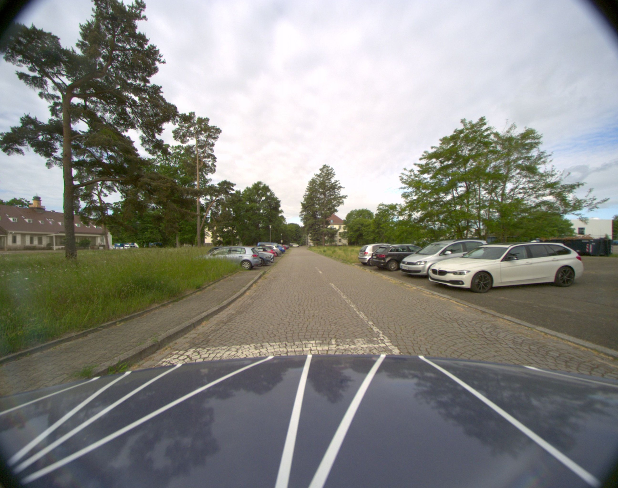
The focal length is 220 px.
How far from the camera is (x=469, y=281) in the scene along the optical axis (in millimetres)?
6408

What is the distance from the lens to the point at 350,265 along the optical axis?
17.3 m

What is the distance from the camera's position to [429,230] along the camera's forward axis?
57.3ft

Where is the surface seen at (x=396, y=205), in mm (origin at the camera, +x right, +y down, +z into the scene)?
(6834, -3234, 17245)

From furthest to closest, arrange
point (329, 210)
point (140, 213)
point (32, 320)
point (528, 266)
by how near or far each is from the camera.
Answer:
point (329, 210)
point (140, 213)
point (528, 266)
point (32, 320)

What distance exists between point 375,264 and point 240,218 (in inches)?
2771

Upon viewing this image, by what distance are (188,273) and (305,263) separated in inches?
455

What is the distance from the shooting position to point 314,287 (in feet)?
27.8

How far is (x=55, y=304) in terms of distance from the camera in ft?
12.9

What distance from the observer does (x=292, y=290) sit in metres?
7.99

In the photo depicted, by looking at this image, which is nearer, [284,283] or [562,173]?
[284,283]

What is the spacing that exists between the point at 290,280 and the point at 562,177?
71.9ft

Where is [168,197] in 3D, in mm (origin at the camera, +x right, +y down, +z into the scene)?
(-8856, -3071, 13568)

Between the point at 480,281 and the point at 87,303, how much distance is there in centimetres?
955

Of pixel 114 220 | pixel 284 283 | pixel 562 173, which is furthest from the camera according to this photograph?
pixel 562 173

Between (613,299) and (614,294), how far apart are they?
0.71 m

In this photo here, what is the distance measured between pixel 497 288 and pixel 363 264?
373 inches

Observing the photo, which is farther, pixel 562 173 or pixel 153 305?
pixel 562 173

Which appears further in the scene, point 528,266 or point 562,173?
point 562,173

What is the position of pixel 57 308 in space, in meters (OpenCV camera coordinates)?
(-4.51, 1.12, 3.88)

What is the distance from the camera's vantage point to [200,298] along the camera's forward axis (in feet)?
21.9

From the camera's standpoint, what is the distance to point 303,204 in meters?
77.2

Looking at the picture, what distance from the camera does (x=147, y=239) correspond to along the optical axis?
230ft
